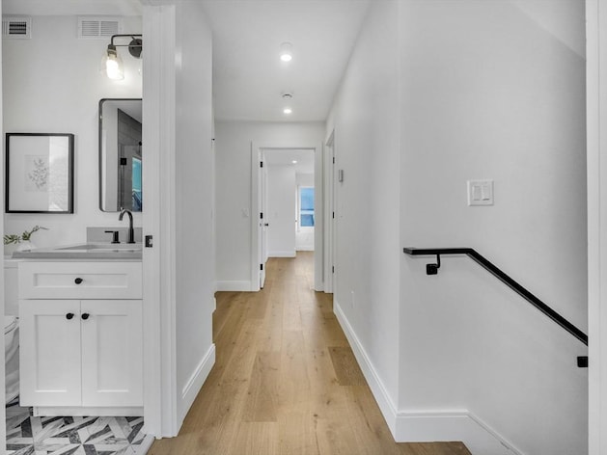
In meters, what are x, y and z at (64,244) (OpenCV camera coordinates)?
(-1.62, 0.11, 2.22)

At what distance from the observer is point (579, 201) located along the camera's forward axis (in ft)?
4.88

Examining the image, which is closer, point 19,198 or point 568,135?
point 568,135

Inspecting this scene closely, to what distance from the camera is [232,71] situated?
2.97m

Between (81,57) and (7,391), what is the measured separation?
80.8 inches

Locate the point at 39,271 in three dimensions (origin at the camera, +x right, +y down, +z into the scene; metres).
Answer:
(-1.29, 0.21, 1.59)

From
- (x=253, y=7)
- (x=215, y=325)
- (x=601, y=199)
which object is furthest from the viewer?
(x=215, y=325)

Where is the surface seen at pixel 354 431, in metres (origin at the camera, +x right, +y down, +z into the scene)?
(0.24, 0.97, 1.57)

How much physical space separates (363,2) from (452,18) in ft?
2.42

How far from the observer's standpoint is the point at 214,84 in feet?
10.7

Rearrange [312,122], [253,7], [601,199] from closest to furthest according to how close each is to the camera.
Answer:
[601,199] < [253,7] < [312,122]

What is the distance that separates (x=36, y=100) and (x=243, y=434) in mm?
2447

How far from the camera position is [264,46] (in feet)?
8.30

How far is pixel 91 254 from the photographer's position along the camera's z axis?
1585 millimetres

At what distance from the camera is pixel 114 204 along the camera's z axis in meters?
2.21

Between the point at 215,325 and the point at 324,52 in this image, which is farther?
the point at 215,325

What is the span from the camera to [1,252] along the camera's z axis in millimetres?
657

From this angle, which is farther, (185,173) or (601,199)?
(185,173)

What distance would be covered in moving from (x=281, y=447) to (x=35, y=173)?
2.32 metres

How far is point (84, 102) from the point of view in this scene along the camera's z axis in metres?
2.18

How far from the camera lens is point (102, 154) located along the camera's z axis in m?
2.19

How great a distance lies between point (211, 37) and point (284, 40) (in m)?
0.52

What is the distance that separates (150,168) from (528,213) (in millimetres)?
1732
